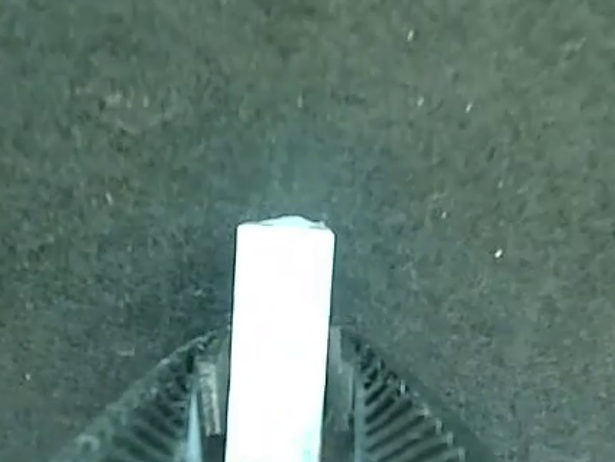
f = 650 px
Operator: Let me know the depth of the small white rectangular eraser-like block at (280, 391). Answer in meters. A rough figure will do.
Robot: 0.12 m
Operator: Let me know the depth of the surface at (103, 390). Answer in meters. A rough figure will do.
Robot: 0.14 m
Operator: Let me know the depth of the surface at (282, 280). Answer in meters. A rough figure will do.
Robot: 0.11 m
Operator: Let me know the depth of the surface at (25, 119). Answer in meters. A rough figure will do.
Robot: 0.13 m
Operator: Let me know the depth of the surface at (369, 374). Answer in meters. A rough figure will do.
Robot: 0.12 m
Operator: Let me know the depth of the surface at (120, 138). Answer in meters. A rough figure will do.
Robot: 0.13 m
